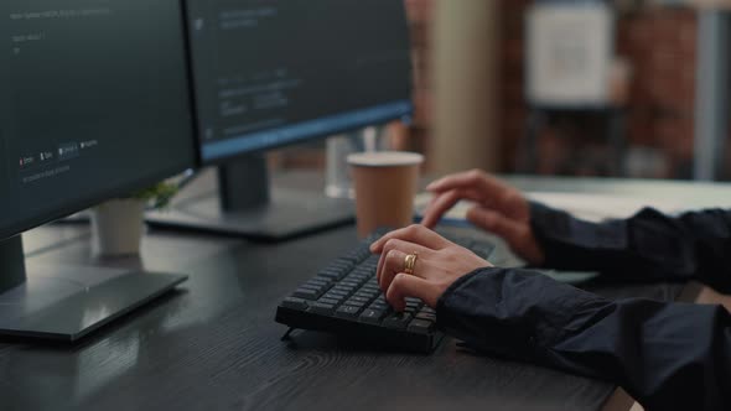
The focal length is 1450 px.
Hey, how wide's the paper coffee cup at x=384, y=188?
A. 0.05 meters B. 0.08 meters
B. 0.08 meters
In this image, which is closer: the paper coffee cup at x=384, y=188 or the black keyboard at x=363, y=303?
A. the black keyboard B. the paper coffee cup
A. the black keyboard
Camera distance of the monitor stand at x=253, y=206?
A. 1.06 meters B. 1.92 meters C. 0.58 meters D. 0.32 meters
B. 1.92 meters
